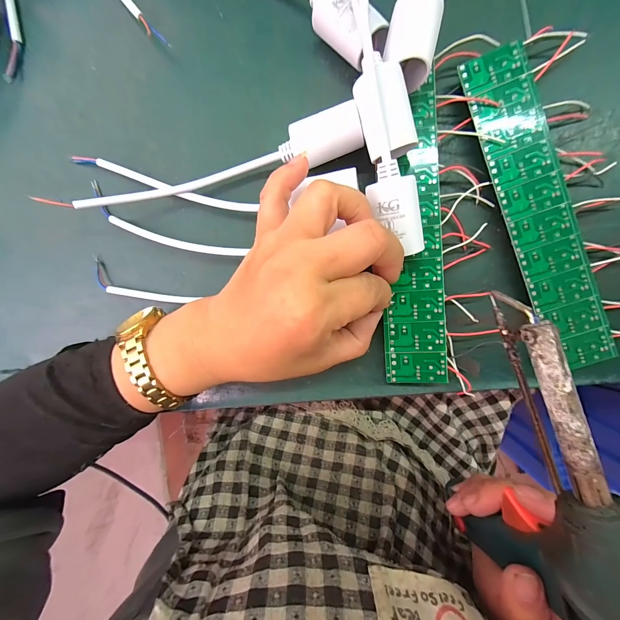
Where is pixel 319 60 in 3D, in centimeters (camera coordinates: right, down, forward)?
(0.6, -16.8, 19.5)

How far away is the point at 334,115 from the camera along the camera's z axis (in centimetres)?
16.9

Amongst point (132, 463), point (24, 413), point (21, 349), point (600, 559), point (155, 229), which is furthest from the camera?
point (132, 463)

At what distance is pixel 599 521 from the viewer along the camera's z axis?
12.1cm

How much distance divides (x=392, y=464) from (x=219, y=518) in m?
0.153

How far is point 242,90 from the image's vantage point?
19.7cm

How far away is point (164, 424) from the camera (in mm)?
1003

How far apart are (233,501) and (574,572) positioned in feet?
0.678

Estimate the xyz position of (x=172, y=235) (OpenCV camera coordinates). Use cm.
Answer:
(-9.8, -5.3, 20.7)

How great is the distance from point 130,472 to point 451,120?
1076mm

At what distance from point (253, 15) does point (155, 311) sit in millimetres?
207

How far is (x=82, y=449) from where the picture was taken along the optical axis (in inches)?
6.86

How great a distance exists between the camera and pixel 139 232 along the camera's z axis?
0.676ft

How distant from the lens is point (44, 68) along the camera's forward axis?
208 millimetres

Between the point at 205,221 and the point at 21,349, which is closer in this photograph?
the point at 205,221

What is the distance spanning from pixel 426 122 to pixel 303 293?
0.141 metres

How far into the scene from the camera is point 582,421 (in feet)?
0.423

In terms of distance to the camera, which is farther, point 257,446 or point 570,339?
point 257,446

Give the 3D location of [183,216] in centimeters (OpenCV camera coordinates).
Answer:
(-9.1, -6.7, 21.0)

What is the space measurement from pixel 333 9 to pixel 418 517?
0.362 m

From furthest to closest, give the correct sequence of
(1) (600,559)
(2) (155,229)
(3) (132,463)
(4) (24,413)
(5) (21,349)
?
(3) (132,463), (5) (21,349), (2) (155,229), (4) (24,413), (1) (600,559)

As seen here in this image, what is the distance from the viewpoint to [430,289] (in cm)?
18.6

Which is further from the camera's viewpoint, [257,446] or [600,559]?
[257,446]
